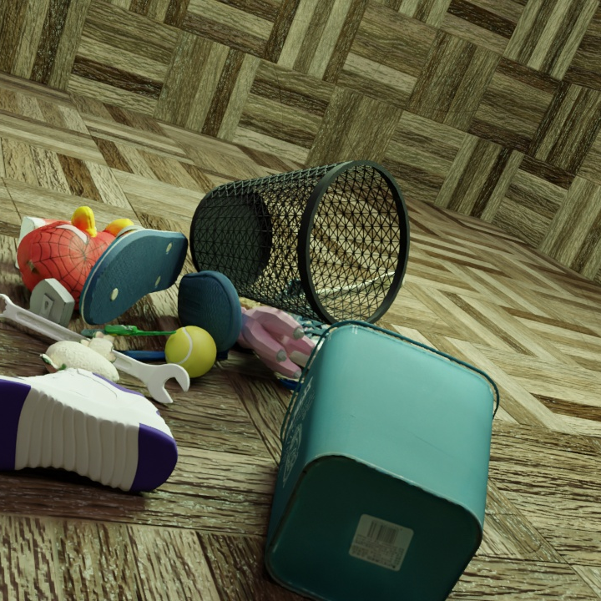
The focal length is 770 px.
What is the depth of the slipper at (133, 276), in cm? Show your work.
Edge pixels: (79, 302), (186, 238)
Physical size parallel to the image plane ≈ 16.3 cm
Apparent size = sqrt((186 - 79)^2 + (302 - 238)^2) = 125 px
Depth = focal length * physical size / apparent size = 770 * 16.3 / 125 = 100.4 cm
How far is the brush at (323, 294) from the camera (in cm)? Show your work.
Edge pixels: (259, 301), (392, 291)
Physical size parallel to the image plane ≈ 20.0 cm
Apparent size = sqrt((392 - 259)^2 + (301 - 291)^2) = 133 px
Depth = focal length * physical size / apparent size = 770 * 20.0 / 133 = 115.8 cm
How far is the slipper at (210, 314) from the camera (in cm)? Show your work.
Edge pixels: (218, 271), (218, 359)
Physical size parallel to the image plane ≈ 12.1 cm
Apparent size = 359 - 271 = 88 px
Depth = focal length * physical size / apparent size = 770 * 12.1 / 88 = 105.9 cm
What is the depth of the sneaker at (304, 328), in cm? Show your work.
Edge pixels: (297, 278), (296, 378)
Physical size parallel to the image plane ≈ 15.6 cm
Apparent size = sqrt((297 - 296)^2 + (378 - 278)^2) = 100 px
Depth = focal length * physical size / apparent size = 770 * 15.6 / 100 = 120.1 cm
